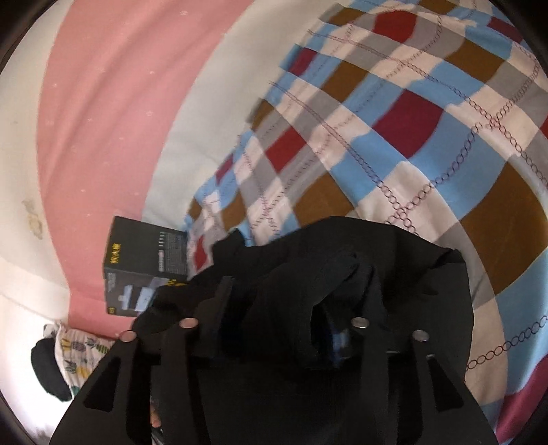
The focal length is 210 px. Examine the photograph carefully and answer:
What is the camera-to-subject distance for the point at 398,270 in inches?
5.18

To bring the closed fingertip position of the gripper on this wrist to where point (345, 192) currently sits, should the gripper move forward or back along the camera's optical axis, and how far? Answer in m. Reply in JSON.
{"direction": "forward", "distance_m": 0.094}

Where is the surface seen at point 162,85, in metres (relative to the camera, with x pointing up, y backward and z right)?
(0.311, -0.331, -0.235)

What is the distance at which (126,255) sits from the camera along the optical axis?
0.442 meters

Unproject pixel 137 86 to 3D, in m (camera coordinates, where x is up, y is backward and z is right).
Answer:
(0.313, -0.310, -0.293)

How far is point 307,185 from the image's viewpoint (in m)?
0.274

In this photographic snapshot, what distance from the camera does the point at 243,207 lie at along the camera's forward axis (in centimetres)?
38.1

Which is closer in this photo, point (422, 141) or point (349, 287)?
point (349, 287)

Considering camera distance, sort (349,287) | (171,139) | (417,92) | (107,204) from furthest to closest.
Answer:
1. (107,204)
2. (171,139)
3. (417,92)
4. (349,287)

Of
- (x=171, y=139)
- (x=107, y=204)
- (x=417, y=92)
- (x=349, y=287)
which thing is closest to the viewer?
(x=349, y=287)

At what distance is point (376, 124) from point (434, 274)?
0.591 feet

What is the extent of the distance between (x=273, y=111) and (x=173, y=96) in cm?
22.6

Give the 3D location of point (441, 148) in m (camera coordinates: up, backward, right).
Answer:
(0.073, -0.134, 0.153)

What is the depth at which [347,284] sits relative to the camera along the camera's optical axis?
9.8 centimetres

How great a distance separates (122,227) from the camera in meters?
0.472

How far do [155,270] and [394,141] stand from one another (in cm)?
55.7

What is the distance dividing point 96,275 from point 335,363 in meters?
1.172

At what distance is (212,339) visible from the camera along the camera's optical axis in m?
0.069

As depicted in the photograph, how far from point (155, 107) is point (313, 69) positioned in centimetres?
34.3

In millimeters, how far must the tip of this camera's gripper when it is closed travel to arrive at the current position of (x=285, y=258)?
73

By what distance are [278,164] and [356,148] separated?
0.143 meters

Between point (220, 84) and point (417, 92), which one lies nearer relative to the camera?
point (417, 92)

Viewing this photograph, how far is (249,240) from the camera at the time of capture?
0.348 m

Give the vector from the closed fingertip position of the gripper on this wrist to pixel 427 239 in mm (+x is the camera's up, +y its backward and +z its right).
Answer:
(28, -12, 128)

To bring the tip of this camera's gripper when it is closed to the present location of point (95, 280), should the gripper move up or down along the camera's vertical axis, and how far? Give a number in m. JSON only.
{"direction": "down", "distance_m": 0.228}

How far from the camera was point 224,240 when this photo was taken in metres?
0.281

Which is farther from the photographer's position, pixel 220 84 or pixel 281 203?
pixel 220 84
